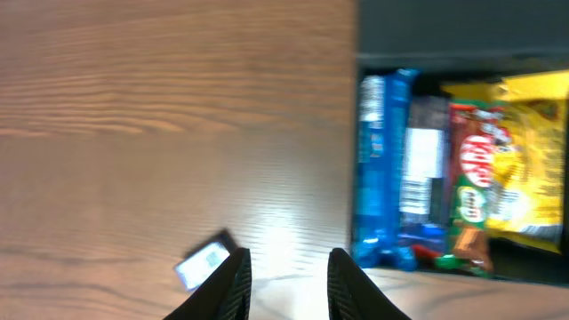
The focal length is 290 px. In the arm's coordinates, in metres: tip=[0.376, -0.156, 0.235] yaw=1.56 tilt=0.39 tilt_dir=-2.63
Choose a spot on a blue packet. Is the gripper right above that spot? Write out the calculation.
Blue packet: at (386, 89)
Where the gripper would land: (328, 166)
Gap right in the picture ~ 0.050 m
Gap up in the picture ~ 0.078 m
Picture right, in the arm's axes = (cos(yaw), sin(yaw)) = (cos(1.56), sin(1.56)) = (0.011, 1.000)
Picture up, in the arm's axes = (-sin(yaw), cos(yaw)) = (-1.000, 0.011)
Move = gap right * picture right + gap up * picture up = 0.050 * (0.011, 1.000) + 0.078 * (-1.000, 0.011) = (-0.077, 0.051) m
Goal = tip + move = (0.376, -0.156) + (-0.077, 0.051) = (0.299, -0.105) m
Distance to move = sqrt((-0.077)**2 + 0.051**2) = 0.092 m
Lined up (within 0.02 m)? 0.092 >= 0.02, so no
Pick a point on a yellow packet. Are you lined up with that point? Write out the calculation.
Yellow packet: at (524, 220)
Where the gripper would land: (328, 166)
Gap right in the picture ~ 0.175 m
Gap up in the picture ~ -0.034 m
Picture right, in the arm's axes = (cos(yaw), sin(yaw)) = (cos(1.56), sin(1.56)) = (0.011, 1.000)
Picture up, in the arm's axes = (-sin(yaw), cos(yaw)) = (-1.000, 0.011)
Move = gap right * picture right + gap up * picture up = 0.175 * (0.011, 1.000) + (-0.034) * (-1.000, 0.011) = (0.036, 0.175) m
Goal = tip + move = (0.376, -0.156) + (0.036, 0.175) = (0.412, 0.019) m
Distance to move = sqrt(0.036**2 + 0.175**2) = 0.179 m
Lined up (within 0.02 m)? 0.179 >= 0.02, so no
